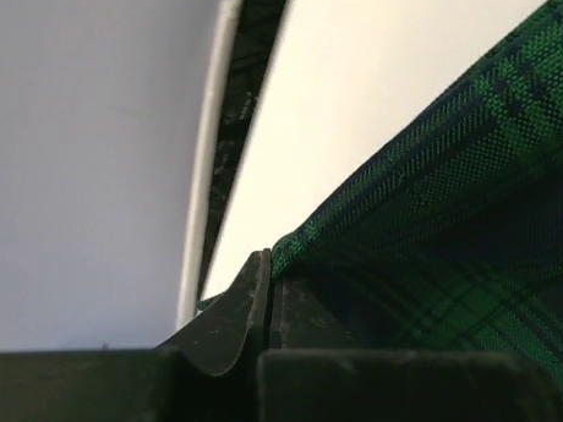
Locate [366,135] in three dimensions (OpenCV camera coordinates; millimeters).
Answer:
(58, -51, 322)

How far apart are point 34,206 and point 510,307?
0.322 meters

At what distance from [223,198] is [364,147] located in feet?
0.524

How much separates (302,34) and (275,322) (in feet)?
1.022

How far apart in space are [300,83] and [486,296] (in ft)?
0.767

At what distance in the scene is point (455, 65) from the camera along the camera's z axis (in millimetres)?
282

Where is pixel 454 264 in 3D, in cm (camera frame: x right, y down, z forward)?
(6.2, 1.9, 16.9)

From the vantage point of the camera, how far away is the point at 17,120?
322 mm

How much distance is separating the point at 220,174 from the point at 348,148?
0.150 m

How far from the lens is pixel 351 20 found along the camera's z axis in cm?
33.2

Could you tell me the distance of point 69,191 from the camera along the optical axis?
369 mm

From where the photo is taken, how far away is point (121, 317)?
444 millimetres

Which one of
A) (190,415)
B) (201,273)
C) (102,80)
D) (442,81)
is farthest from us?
(201,273)

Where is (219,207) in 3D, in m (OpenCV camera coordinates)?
(-0.056, -0.003, 0.441)

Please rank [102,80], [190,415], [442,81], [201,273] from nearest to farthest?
[190,415] → [442,81] → [102,80] → [201,273]

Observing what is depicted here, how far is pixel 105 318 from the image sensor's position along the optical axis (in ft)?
1.418

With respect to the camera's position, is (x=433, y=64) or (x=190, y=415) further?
(x=433, y=64)

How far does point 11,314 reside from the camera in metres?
0.368

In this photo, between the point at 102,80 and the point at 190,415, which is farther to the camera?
the point at 102,80

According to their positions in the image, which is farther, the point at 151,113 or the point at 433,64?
the point at 151,113

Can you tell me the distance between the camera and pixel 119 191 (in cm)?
40.3

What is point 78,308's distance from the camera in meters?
0.410

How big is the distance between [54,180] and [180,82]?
131 millimetres
